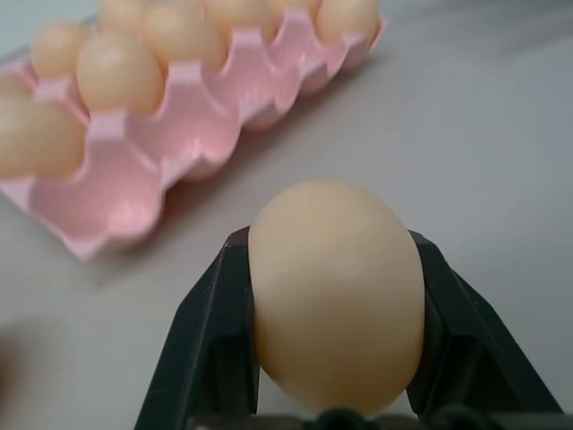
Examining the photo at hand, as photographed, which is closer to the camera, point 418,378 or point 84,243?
point 418,378

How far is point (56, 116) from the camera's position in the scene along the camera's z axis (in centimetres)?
14.5

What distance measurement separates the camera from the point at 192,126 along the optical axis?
0.548ft

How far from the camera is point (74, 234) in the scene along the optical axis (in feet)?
0.44

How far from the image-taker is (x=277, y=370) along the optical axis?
0.07 metres

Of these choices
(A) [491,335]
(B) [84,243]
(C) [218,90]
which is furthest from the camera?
(C) [218,90]

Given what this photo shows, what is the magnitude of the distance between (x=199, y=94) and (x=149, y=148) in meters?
0.04

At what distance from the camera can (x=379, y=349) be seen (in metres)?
0.06

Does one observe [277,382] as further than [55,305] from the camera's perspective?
No

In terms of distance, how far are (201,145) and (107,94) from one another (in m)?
0.05

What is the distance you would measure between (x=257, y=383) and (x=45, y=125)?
0.14 m

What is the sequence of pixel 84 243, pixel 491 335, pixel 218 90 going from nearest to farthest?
pixel 491 335, pixel 84 243, pixel 218 90

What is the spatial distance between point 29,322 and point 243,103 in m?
0.12

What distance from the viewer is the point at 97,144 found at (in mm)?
145

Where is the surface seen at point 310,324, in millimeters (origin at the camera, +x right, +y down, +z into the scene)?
(4, 19, 63)

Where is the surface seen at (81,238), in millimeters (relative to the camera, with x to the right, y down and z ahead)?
(-76, 8, 130)

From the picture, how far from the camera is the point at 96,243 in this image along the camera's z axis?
0.384ft

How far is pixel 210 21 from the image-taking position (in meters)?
0.19

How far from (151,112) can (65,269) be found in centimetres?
7.8

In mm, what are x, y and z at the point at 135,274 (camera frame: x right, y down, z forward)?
(-60, 23, 140)

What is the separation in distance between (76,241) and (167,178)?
0.04 meters

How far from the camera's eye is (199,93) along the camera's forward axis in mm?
165

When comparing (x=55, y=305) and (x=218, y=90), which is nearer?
(x=55, y=305)
